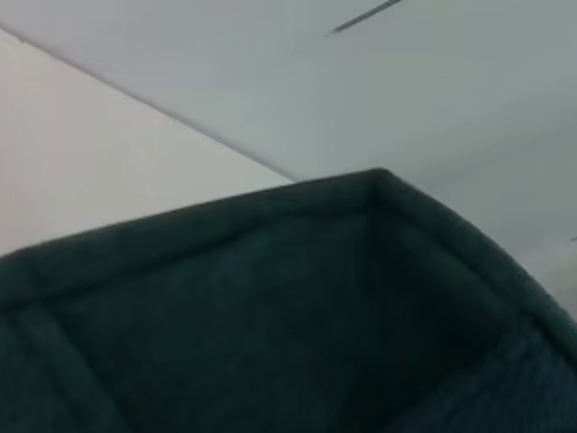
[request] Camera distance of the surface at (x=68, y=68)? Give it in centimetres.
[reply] 58 cm.
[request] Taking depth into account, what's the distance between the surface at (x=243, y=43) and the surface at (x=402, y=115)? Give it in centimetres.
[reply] 19 cm.
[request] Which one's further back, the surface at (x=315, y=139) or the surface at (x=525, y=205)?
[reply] The surface at (x=525, y=205).
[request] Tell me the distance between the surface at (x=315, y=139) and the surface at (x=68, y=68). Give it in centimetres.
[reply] 22 cm.
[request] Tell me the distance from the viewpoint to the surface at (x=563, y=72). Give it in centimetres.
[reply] 80 cm.
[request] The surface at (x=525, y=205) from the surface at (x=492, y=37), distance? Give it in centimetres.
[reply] 38 cm.
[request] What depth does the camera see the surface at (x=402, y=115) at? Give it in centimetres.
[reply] 78 cm.
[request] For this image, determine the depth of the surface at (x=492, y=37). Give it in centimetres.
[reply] 71 cm.
